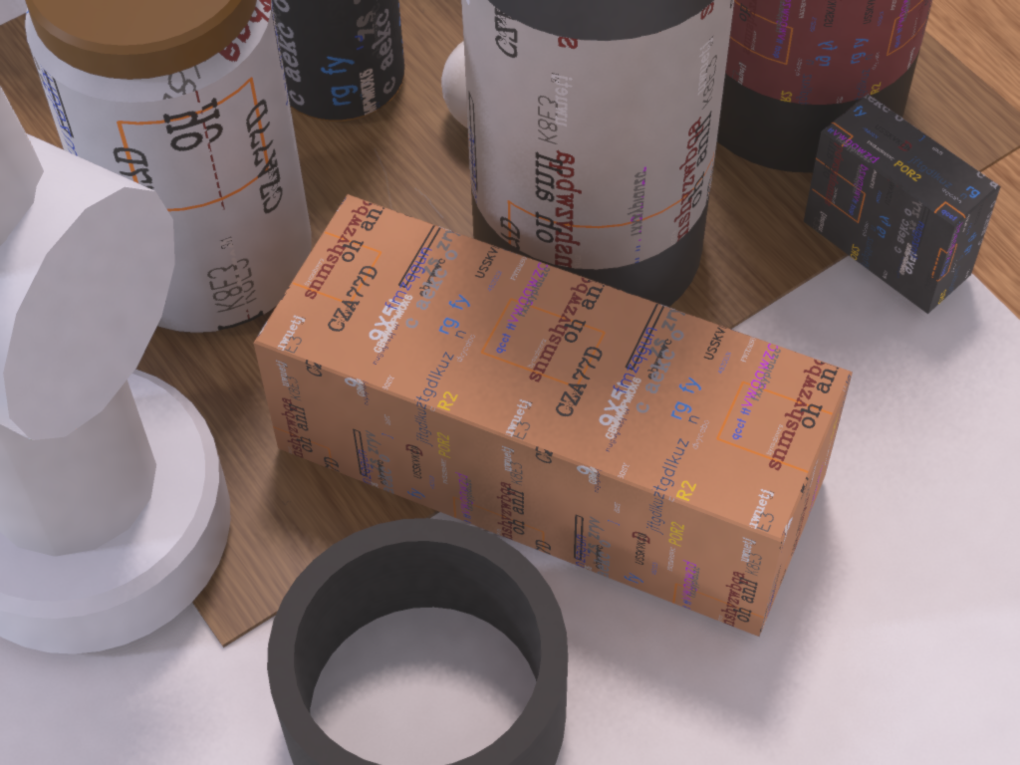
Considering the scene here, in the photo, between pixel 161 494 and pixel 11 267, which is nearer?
pixel 11 267

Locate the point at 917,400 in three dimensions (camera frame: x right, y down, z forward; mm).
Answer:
(148, 7, 665)

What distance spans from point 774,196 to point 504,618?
21.3cm

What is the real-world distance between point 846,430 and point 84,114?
0.940ft

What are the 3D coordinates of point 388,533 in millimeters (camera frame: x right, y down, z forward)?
(-39, 48, 583)

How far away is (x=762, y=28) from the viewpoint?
663 mm

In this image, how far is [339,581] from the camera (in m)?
0.58

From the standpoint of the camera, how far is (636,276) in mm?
655

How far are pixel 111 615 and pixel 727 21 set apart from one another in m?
0.27

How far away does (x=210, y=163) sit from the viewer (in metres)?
0.60

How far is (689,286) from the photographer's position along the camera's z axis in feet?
2.27

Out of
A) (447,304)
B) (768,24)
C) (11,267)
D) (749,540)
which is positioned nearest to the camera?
(11,267)

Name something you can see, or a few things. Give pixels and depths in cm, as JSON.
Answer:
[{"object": "box", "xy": [898, 202], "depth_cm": 65.3}]

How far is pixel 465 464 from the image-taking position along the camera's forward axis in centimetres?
60.2

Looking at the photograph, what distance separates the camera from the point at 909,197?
0.65 meters

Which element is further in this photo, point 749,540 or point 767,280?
point 767,280

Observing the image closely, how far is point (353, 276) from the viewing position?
24.03 inches

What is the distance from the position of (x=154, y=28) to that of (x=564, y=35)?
0.410 ft
